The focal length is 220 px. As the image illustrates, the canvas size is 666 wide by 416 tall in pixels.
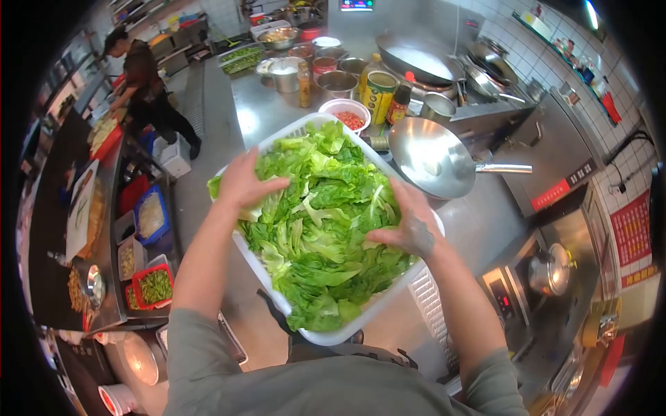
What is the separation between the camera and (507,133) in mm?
1236

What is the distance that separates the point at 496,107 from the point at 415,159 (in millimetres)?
957

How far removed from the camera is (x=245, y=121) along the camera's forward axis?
2.362ft

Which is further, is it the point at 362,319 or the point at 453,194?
the point at 453,194

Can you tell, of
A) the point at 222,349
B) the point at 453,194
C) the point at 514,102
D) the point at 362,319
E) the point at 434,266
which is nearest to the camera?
the point at 222,349

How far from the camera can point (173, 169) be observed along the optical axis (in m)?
1.44

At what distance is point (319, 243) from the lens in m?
0.43

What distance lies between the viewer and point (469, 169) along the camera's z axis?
525 mm

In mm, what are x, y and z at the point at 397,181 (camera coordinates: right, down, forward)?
(101, -67, 377)

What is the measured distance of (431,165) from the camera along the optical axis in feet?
1.88

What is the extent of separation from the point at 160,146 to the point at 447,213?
9.094 feet

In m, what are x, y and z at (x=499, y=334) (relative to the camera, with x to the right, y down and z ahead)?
(0.251, 0.187, 0.234)

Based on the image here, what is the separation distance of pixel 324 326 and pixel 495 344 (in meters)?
0.31

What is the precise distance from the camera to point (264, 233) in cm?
44.0

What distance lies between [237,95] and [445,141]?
34.71 inches

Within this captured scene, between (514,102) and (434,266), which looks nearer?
(434,266)

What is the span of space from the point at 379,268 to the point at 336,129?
1.213 ft

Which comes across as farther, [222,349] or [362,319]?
[362,319]

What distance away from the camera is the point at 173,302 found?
0.747 feet

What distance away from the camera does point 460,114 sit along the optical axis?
0.87 m

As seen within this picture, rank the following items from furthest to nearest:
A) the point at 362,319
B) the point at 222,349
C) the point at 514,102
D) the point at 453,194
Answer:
the point at 514,102 → the point at 453,194 → the point at 362,319 → the point at 222,349

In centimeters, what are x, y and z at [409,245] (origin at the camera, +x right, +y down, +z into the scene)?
(11.2, 4.6, 34.0)

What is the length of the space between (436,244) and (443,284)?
0.218ft
